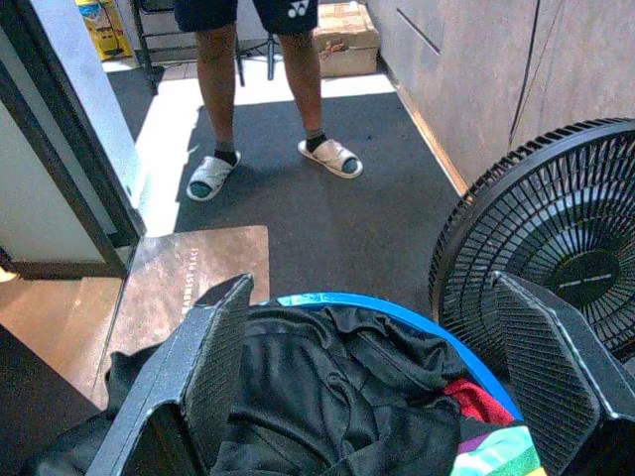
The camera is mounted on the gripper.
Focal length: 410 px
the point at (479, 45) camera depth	103.9 cm
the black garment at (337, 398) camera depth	28.6 cm
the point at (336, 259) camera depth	109.8 cm
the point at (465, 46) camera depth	110.8 cm
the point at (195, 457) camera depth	7.9 cm
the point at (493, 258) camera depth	43.6 cm
